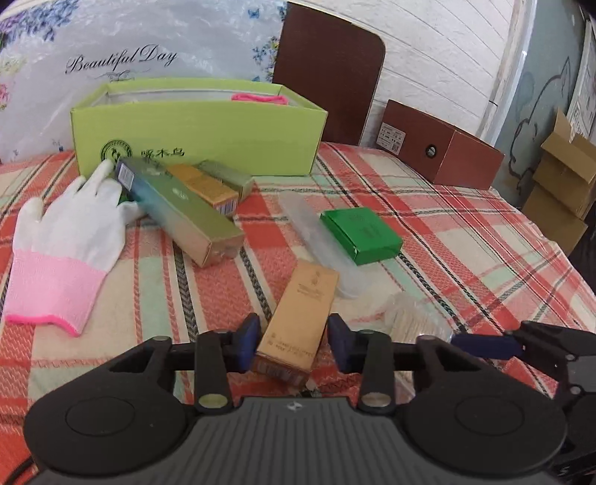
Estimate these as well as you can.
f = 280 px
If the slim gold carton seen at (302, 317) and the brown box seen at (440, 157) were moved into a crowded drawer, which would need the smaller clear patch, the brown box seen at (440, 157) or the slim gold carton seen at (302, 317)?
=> the slim gold carton
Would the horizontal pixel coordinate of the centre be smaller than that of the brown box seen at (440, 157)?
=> yes
